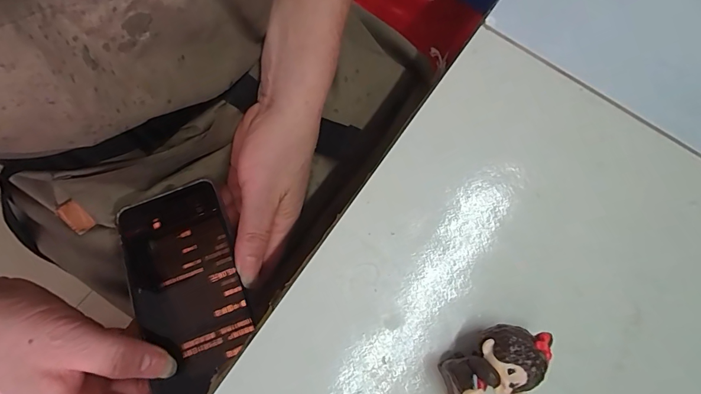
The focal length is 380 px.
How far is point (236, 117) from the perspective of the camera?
0.897 ft

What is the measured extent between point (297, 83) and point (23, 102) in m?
0.146

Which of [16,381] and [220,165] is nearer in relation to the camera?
[16,381]

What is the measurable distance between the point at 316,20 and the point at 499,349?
0.715 feet

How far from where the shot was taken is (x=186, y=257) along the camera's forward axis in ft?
0.825

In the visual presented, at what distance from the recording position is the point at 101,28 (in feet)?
0.511

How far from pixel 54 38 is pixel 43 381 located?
0.577 ft

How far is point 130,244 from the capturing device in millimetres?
251

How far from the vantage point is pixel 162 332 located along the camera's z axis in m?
0.233

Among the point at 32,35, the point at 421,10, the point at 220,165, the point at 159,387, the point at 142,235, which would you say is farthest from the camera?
the point at 421,10

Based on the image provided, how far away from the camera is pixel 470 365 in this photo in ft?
0.490

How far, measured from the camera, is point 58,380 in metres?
0.192

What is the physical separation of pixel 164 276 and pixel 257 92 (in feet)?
0.477

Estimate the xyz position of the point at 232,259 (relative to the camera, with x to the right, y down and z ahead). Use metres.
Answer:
(-0.081, 0.042, 0.251)

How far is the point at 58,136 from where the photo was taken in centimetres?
16.3

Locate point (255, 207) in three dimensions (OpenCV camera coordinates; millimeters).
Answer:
(-62, 7, 236)

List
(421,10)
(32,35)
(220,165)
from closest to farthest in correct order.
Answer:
(32,35), (220,165), (421,10)

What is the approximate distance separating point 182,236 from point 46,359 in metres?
0.102

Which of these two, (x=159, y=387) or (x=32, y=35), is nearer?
(x=32, y=35)

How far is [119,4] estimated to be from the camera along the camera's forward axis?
5.96 inches

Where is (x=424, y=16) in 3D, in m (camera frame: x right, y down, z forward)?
(0.115, -0.291, 0.634)

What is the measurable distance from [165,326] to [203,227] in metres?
0.070

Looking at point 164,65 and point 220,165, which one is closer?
point 164,65
